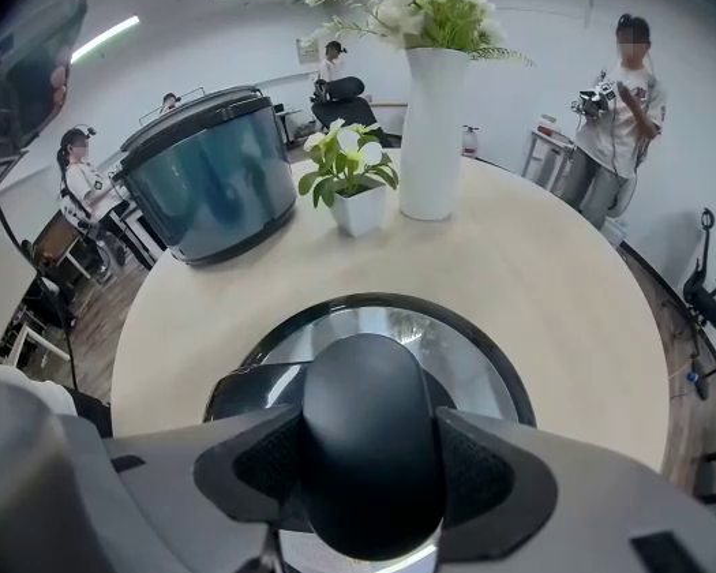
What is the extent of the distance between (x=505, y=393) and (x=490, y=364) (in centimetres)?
2.2

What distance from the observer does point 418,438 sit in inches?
2.80

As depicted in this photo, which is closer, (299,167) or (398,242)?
(398,242)

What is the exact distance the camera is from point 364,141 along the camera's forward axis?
0.210 meters

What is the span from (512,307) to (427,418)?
0.186 meters

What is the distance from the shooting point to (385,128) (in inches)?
144.66

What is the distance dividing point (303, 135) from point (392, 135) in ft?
6.400

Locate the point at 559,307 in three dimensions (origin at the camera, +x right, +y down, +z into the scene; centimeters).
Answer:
(24.3, 1.9, 18.2)

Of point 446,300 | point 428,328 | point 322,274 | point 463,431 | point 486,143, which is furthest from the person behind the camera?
point 486,143

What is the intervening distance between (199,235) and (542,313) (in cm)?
44.0

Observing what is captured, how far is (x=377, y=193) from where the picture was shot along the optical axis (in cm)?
25.9

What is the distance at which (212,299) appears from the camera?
24.8 centimetres

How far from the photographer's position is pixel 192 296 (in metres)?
0.257

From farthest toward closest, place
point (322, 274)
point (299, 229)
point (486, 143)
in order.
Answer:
point (486, 143), point (299, 229), point (322, 274)

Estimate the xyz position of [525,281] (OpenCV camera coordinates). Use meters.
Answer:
(0.212, -0.011, 0.215)

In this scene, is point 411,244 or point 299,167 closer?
point 411,244

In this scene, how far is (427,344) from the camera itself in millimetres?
125

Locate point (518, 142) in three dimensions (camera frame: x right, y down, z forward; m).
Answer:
(1.884, -1.802, 1.818)

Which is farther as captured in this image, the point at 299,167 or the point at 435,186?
the point at 299,167

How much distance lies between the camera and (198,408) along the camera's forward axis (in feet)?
0.500

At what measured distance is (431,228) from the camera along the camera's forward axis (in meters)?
0.298

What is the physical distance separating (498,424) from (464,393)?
0.043 metres

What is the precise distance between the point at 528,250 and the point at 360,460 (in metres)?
0.343
